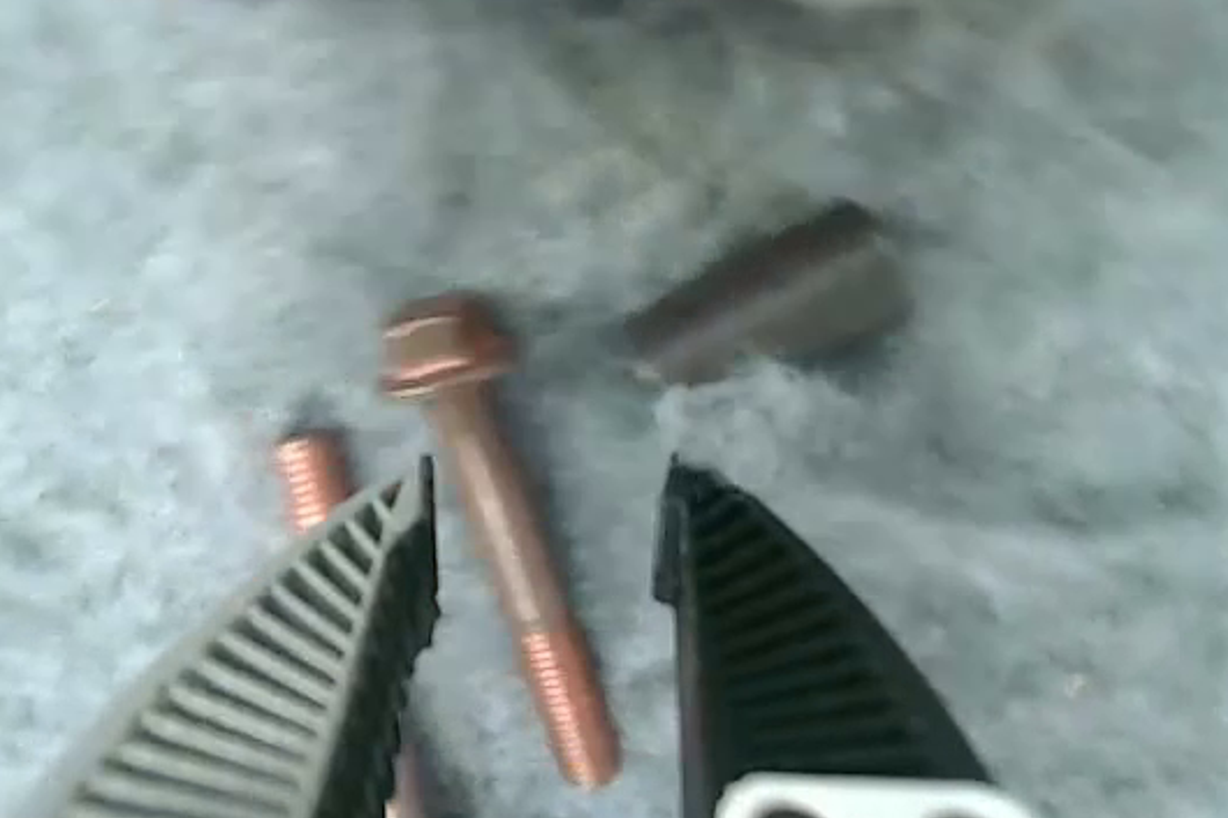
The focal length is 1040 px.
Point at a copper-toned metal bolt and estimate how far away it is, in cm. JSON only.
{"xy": [448, 348], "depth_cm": 13.6}
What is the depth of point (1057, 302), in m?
0.139
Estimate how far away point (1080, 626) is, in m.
0.148
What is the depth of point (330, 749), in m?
0.085
